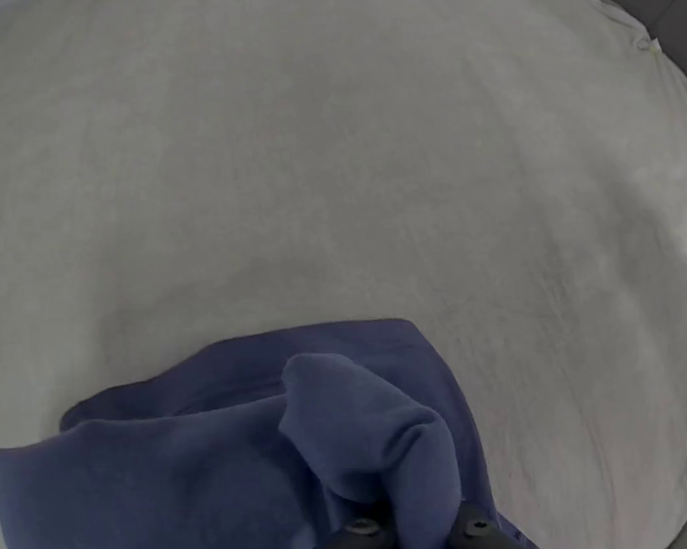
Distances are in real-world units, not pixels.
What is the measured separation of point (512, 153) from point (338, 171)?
12.7 cm

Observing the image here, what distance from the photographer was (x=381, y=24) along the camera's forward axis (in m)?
0.297

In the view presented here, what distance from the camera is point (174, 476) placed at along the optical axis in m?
0.116

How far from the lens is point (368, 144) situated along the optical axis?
217 millimetres

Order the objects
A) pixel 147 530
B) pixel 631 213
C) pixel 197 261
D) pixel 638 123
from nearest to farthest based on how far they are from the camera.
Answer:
pixel 147 530
pixel 197 261
pixel 631 213
pixel 638 123

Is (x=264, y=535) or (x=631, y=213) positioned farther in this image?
(x=631, y=213)

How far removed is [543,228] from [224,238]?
185mm

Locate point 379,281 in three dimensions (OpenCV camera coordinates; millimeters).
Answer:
(17, 3, 176)

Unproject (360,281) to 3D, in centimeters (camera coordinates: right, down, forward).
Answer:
(0.8, 0.3, 17.5)

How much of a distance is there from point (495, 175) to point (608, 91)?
10.85 inches

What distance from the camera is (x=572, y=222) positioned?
213 mm

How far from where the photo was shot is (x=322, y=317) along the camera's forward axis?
0.540ft

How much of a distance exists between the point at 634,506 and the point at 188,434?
236 millimetres

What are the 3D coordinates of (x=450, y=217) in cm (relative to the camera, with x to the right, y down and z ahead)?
(5.9, -3.3, 19.9)

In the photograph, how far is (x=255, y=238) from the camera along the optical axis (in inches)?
7.07

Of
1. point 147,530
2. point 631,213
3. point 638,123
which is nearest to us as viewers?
point 147,530

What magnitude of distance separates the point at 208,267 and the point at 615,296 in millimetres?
240

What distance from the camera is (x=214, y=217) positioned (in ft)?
0.601

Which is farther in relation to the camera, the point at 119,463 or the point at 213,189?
the point at 213,189

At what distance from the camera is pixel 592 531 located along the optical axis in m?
0.124

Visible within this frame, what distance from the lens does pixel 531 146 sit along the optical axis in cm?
24.3

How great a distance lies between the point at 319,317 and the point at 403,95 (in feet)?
0.584

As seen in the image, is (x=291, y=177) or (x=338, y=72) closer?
(x=291, y=177)
